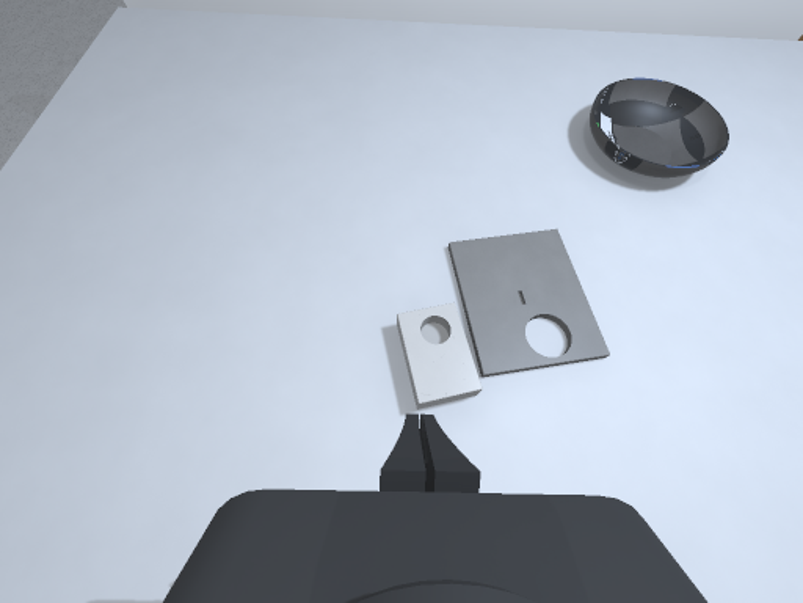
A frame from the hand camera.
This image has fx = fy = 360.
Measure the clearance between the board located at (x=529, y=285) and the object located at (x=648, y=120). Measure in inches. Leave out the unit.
4.4

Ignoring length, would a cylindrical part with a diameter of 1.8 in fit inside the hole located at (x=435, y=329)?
Nope

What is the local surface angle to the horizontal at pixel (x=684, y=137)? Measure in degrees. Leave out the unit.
32

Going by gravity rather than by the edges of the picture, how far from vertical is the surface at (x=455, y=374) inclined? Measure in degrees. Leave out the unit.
90

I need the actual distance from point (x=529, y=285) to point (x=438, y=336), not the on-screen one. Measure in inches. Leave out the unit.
4.2

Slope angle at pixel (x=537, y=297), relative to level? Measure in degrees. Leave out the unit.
0

